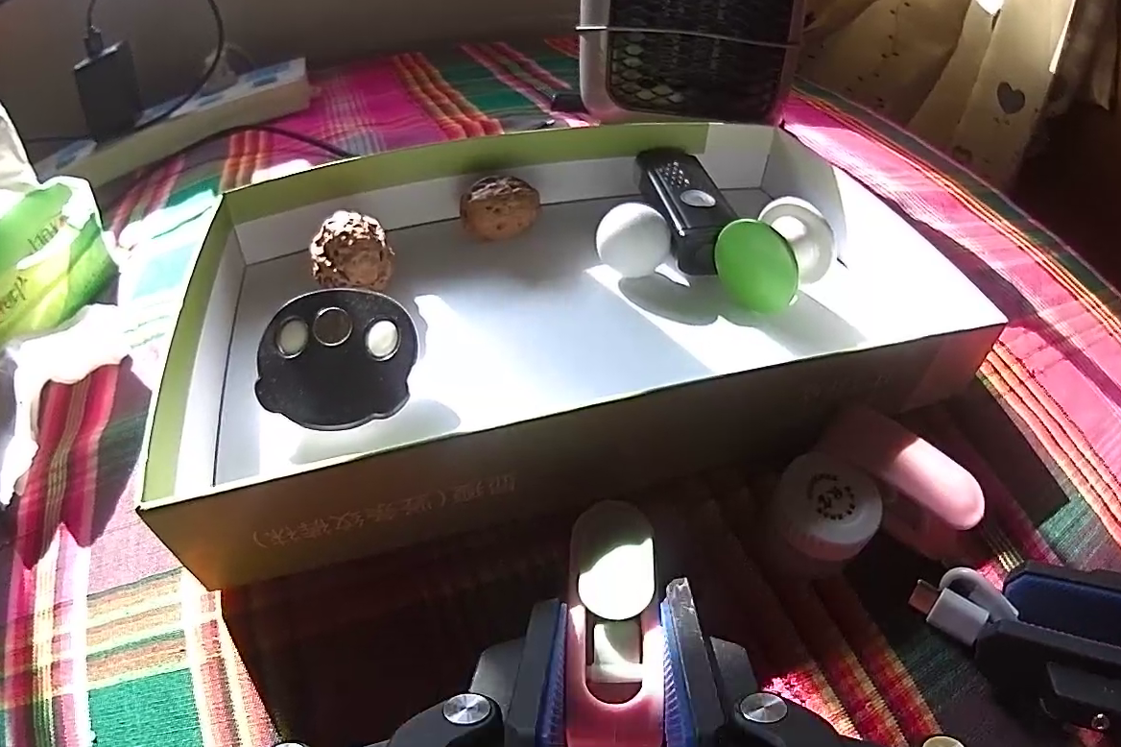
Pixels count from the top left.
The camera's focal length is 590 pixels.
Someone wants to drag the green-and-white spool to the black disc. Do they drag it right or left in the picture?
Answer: left
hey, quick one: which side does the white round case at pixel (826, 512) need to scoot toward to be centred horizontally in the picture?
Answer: left
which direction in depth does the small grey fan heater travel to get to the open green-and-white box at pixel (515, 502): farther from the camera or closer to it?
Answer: closer
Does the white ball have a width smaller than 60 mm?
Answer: yes
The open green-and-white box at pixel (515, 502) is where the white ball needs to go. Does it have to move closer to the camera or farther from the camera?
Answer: closer
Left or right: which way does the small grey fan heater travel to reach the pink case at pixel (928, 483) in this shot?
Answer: right
